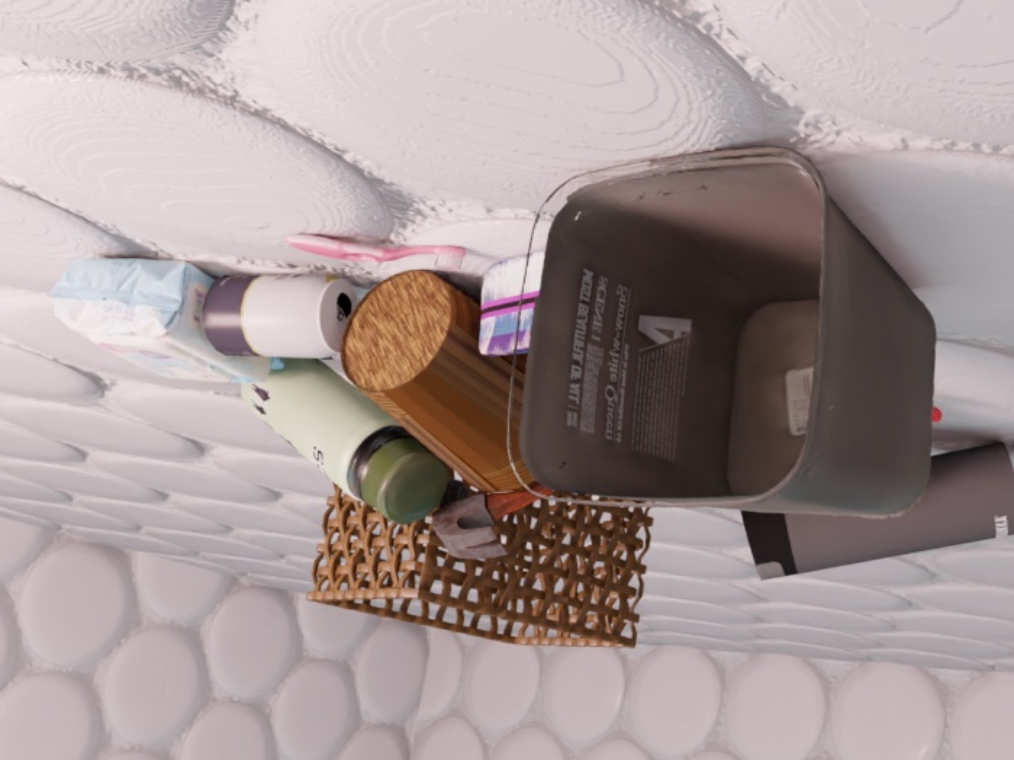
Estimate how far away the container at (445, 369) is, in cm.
103.0
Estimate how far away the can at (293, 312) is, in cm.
103.1
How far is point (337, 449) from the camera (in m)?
1.11
